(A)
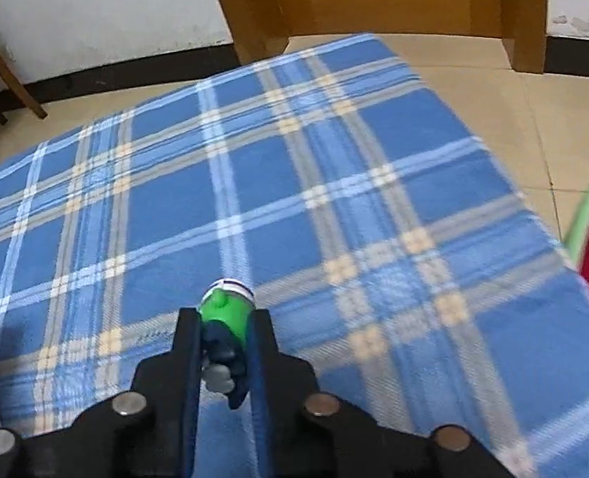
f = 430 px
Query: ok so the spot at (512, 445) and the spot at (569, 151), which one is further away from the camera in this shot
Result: The spot at (569, 151)
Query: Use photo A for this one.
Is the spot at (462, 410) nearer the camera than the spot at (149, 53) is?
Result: Yes
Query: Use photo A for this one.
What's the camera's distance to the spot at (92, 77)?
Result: 1530 mm
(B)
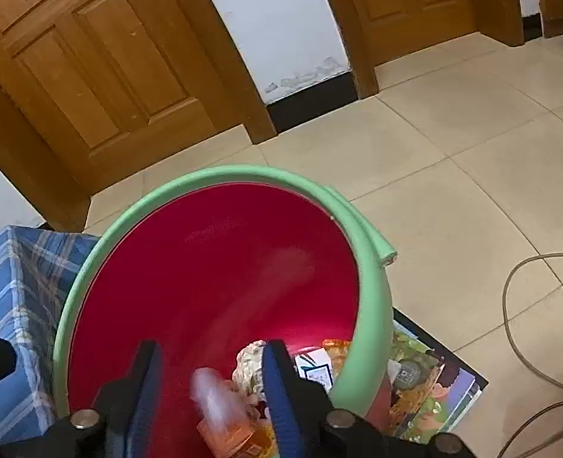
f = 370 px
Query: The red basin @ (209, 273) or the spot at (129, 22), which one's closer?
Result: The red basin @ (209, 273)
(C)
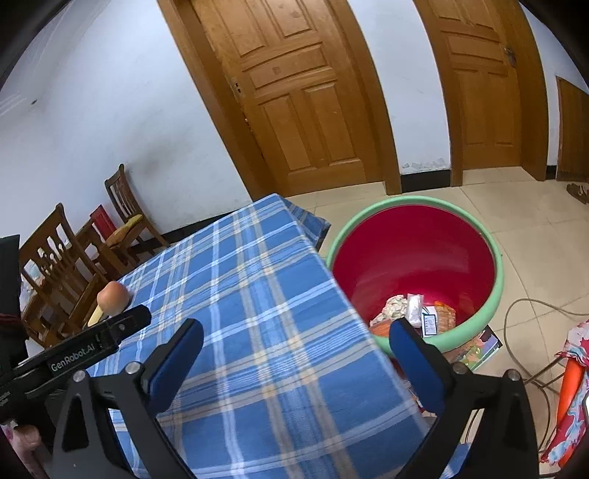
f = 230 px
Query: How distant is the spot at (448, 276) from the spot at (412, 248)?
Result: 93 mm
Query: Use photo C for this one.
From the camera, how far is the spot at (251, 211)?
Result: 457 mm
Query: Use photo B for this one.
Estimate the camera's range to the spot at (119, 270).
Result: 290 mm
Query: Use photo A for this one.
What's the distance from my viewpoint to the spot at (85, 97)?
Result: 1600 mm
